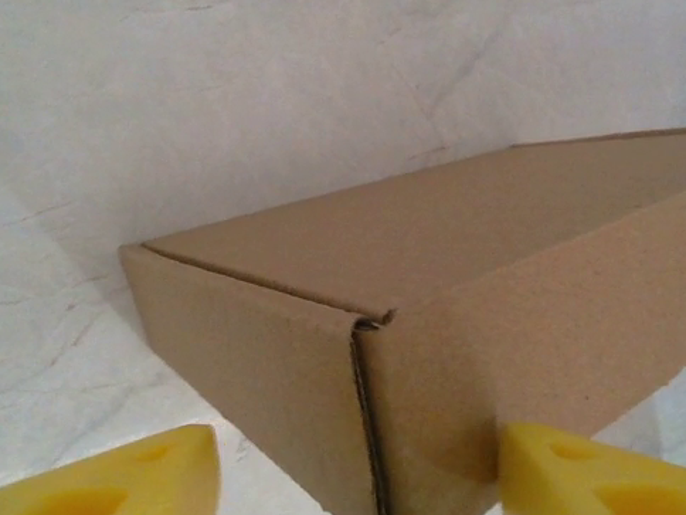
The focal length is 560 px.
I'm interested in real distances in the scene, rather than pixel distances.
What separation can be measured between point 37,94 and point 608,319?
0.555ft

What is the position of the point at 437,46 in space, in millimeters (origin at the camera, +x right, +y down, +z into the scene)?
(44, -98, 254)

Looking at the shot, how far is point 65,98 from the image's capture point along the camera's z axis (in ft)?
0.57

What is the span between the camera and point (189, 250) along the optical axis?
6.26 inches

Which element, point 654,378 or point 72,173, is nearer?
point 654,378

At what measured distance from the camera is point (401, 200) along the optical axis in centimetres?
17.8

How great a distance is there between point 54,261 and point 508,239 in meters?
0.14

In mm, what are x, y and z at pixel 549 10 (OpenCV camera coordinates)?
(112, -133, 294)

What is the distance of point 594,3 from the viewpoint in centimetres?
31.5

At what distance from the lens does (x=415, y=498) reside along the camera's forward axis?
0.274 feet

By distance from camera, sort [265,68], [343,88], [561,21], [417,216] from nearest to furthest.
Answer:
1. [417,216]
2. [265,68]
3. [343,88]
4. [561,21]

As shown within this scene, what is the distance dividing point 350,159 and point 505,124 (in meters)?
0.10

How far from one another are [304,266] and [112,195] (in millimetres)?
99

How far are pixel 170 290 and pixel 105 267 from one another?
0.05 meters

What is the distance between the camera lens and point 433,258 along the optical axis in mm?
103

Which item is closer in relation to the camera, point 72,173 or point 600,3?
point 72,173

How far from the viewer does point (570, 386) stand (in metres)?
0.10

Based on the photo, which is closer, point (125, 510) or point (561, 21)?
point (125, 510)

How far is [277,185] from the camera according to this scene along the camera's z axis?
0.716ft

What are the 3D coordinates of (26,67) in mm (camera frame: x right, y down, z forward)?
(-95, -57, 166)

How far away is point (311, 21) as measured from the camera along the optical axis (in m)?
0.22

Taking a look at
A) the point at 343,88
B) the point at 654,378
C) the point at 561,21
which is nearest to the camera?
the point at 654,378

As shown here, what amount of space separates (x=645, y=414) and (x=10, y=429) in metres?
0.41
